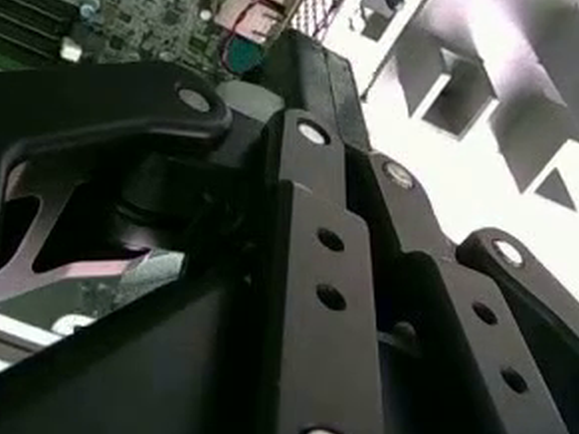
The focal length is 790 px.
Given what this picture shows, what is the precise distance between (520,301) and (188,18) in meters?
0.268

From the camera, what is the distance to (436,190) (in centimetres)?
43.6

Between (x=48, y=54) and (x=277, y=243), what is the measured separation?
29.9 centimetres

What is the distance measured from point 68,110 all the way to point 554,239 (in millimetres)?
403

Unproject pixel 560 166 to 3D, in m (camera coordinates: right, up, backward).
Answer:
(0.142, 0.027, -0.421)

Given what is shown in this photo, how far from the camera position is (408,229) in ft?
0.385

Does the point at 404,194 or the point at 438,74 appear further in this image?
the point at 438,74

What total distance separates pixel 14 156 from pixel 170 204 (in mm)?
27

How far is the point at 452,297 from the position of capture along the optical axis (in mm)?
99

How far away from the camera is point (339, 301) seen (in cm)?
8.9

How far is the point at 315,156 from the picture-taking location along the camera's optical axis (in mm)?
118

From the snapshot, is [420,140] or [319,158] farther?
[420,140]

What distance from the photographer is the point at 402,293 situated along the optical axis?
108mm

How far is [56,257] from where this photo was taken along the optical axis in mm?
107

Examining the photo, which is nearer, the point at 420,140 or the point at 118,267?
the point at 118,267

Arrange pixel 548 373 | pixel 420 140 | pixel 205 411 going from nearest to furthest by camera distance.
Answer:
1. pixel 205 411
2. pixel 548 373
3. pixel 420 140

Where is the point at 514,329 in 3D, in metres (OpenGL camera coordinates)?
(0.027, -0.014, -0.100)

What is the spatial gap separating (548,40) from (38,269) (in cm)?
32.5

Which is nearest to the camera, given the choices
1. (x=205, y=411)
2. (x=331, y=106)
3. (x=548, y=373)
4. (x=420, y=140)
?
(x=205, y=411)

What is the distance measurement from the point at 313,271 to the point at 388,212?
0.031 m

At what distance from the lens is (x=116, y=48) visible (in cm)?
35.9

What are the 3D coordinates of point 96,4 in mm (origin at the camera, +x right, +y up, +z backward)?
(-87, 96, -344)

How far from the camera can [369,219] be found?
0.121 metres
